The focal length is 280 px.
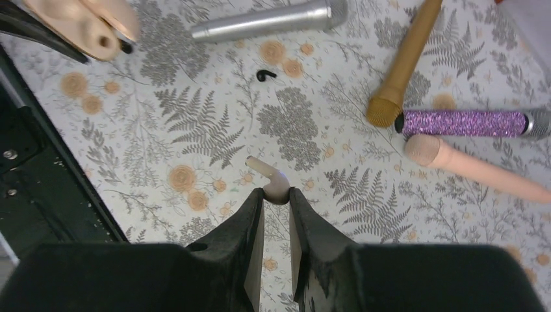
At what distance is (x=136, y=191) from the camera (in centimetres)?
41.4

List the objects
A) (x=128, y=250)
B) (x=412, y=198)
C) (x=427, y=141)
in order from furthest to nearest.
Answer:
(x=412, y=198) > (x=427, y=141) > (x=128, y=250)

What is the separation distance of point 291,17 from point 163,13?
20.0 centimetres

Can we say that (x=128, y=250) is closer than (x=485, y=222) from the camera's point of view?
Yes

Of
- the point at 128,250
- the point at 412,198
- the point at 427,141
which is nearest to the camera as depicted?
the point at 128,250

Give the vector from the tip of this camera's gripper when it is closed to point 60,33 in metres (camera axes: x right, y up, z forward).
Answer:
(-0.125, 0.091, 0.011)

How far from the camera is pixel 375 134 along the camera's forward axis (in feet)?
1.445

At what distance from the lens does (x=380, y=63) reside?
1.470ft

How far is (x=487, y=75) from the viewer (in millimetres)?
458

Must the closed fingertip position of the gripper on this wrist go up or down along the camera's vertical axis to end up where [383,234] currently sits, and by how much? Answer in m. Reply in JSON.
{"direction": "down", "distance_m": 0.098}

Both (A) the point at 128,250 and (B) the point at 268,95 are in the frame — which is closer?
(A) the point at 128,250

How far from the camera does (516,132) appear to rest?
0.414m

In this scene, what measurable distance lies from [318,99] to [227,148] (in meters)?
0.161

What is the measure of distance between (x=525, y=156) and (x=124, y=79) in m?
0.648

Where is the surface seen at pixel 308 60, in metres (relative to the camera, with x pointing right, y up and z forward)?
(0.047, 0.156, 0.441)

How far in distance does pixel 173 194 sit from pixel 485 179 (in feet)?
1.527

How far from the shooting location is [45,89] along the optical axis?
41.5 cm

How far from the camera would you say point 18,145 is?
40.1 centimetres

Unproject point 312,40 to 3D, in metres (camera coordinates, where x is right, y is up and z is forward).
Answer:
(0.055, 0.188, 0.444)

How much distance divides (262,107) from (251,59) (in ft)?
0.255

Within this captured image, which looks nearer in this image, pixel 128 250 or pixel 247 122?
pixel 128 250

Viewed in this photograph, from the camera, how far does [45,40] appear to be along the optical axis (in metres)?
0.169

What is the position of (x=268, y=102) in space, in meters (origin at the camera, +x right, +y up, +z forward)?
(-0.015, 0.087, 0.434)

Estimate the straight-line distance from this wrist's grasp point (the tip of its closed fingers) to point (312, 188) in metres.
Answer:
0.287

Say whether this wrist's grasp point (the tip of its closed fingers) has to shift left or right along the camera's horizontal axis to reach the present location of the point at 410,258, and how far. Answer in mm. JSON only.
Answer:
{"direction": "right", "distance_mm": 16}

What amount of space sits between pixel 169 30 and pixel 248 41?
0.122 meters

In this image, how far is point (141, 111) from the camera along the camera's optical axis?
16.60 inches
